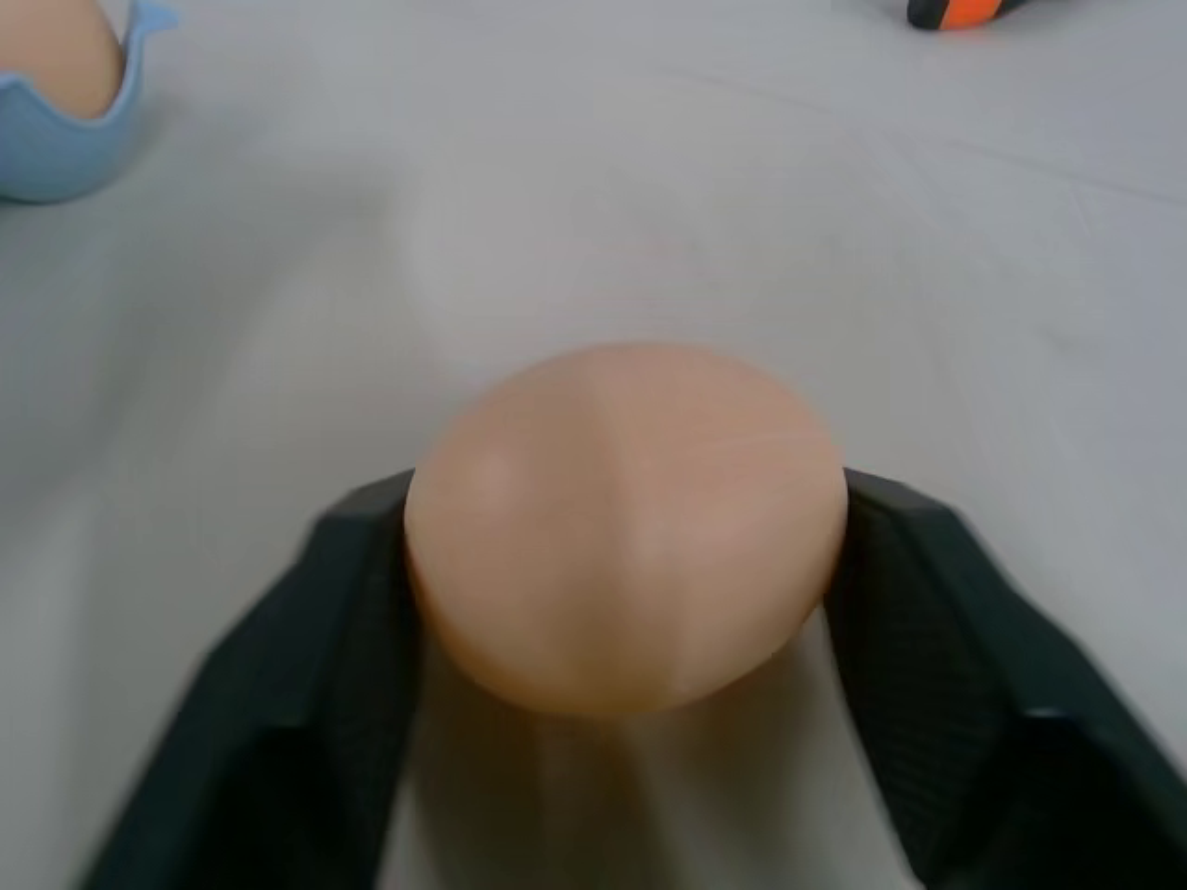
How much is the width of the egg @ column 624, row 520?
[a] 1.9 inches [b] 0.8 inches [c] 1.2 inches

a

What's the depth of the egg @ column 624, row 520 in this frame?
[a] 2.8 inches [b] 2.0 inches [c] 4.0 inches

a

